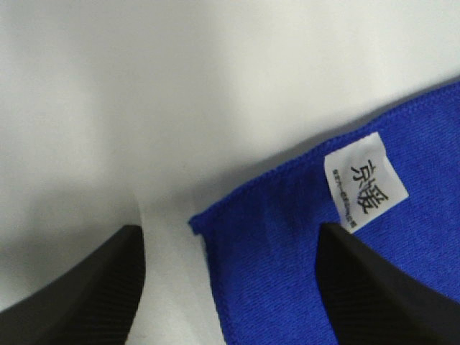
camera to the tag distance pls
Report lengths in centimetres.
Approximately 13.4 cm

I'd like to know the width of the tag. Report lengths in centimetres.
Approximately 2.5 cm

